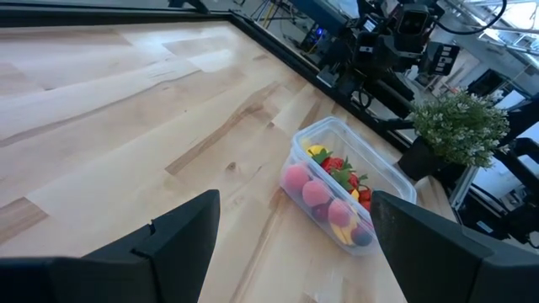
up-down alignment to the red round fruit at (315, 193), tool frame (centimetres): 10 down
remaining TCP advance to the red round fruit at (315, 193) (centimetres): 20
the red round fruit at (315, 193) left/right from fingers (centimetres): 4 to the right
